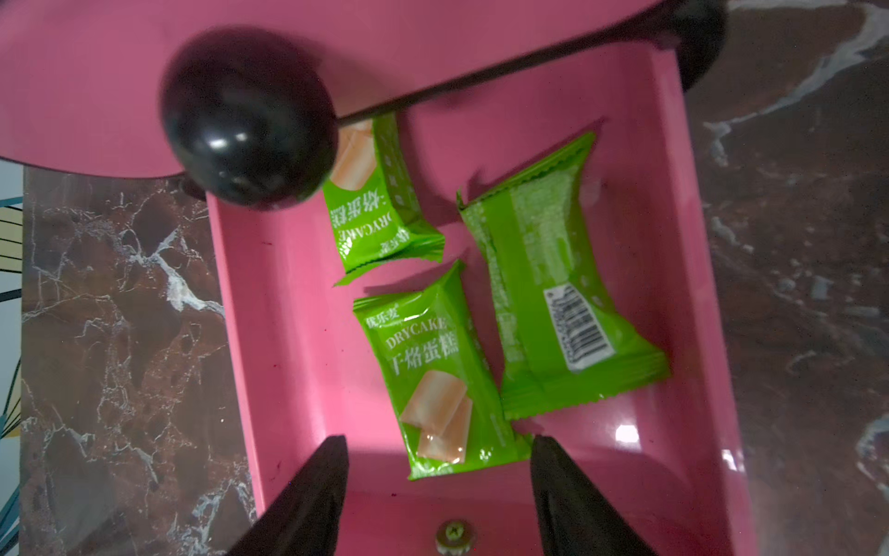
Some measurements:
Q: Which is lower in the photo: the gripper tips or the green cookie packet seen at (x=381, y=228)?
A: In the photo, the gripper tips appear lower than the green cookie packet seen at (x=381, y=228).
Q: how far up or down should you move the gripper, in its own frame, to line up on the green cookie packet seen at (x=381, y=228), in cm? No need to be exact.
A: You'd move 5 cm up.
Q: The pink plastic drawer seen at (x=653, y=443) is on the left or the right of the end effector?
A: Right.
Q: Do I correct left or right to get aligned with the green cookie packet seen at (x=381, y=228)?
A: Left, that's it.
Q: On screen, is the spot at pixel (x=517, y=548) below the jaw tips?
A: Yes.
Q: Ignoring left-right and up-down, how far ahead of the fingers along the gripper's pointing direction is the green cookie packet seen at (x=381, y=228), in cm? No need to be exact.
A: About 5 cm, forward only.
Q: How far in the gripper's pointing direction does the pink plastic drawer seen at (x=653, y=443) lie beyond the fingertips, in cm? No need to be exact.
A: Close to 1 cm.
